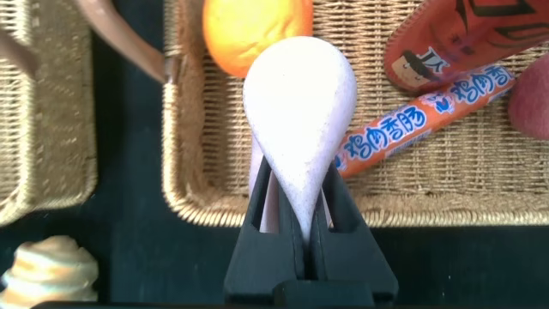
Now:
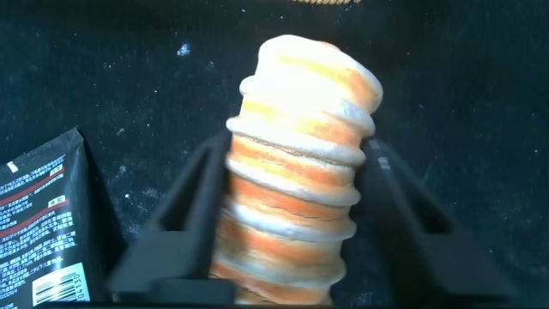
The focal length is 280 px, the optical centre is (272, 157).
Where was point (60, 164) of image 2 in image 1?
out of view
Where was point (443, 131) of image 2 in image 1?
[144, 262]
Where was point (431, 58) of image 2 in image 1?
[129, 224]
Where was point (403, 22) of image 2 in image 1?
[109, 208]
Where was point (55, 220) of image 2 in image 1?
out of view
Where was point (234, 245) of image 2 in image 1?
out of view
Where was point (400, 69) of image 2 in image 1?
[113, 233]
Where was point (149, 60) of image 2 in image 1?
out of view
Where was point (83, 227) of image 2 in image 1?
out of view
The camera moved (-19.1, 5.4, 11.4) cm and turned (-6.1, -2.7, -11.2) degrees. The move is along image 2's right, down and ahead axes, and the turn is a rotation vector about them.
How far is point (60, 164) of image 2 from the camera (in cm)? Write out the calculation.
In image 1: out of view, so can't triangulate
Depth ≈ 13.4 cm
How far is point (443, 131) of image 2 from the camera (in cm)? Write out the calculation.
In image 1: (144, 262)
Lens distortion: small
Corrected for the turn = (144, 262) rotated by (6.1, 2.7, 11.2) degrees = (149, 204)
Disparity in x = 149 - 443 = -294 px
Pixels from centre = 149 - 272 = -123 px
Depth = (focal length × move right - pixels from centre × move ahead) / disparity = (280 × (-19.1) - (-123) × 11.4) / (-294) = (-5348 - (-1402.2)) / (-294) = -3945.8 / (-294) = 13.4 cm
